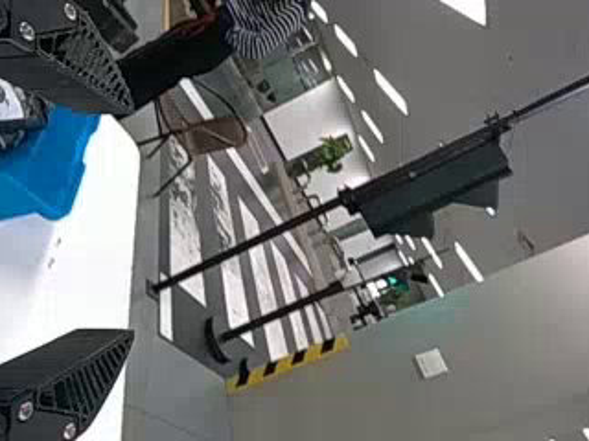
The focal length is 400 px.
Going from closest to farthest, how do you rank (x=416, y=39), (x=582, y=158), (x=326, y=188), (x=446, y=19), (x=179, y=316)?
(x=179, y=316) → (x=582, y=158) → (x=446, y=19) → (x=416, y=39) → (x=326, y=188)

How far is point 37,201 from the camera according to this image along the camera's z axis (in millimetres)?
372

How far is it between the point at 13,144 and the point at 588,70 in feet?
9.747

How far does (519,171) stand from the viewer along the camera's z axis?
3.764 m

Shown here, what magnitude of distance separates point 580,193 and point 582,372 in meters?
1.677

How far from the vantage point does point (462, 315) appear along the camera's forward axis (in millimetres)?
2175

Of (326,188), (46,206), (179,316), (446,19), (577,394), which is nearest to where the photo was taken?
(46,206)

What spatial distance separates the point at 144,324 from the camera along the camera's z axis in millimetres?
1915

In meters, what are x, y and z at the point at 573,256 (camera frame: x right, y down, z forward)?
(1.458, 0.188, 2.146)

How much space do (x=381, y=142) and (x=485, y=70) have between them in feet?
11.815

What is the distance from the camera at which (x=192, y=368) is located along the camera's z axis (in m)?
2.165

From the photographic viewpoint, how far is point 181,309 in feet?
7.678

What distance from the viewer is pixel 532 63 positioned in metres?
2.873

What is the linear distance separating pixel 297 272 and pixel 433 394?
450.7cm

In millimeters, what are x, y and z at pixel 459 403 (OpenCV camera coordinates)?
(778, 869, 1923)

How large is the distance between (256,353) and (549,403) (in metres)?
2.022

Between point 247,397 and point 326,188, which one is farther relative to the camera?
point 326,188

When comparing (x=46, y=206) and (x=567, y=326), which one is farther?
(x=567, y=326)

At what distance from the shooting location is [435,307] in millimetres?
2258

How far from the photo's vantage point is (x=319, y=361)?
2325 millimetres

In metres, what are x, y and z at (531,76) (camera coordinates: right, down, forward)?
(1.711, -1.051, 2.949)

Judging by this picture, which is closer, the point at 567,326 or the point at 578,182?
the point at 567,326

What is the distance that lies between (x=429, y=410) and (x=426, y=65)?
386.9 cm
